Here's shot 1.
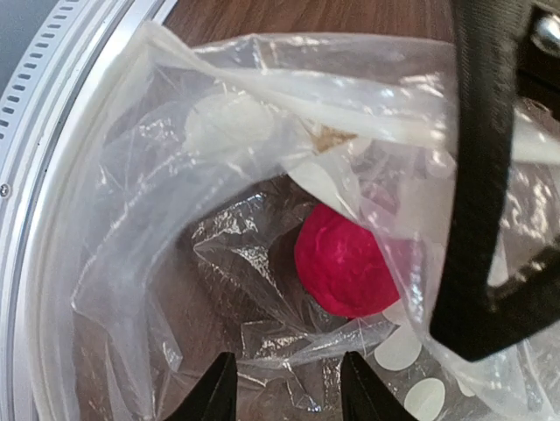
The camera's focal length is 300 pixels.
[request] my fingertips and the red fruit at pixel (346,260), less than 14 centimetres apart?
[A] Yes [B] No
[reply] [A] Yes
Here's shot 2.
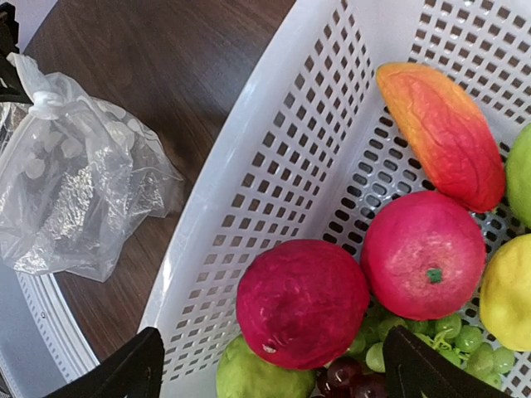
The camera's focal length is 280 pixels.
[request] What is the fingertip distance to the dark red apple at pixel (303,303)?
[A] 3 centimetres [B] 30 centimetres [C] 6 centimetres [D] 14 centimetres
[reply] [A] 3 centimetres
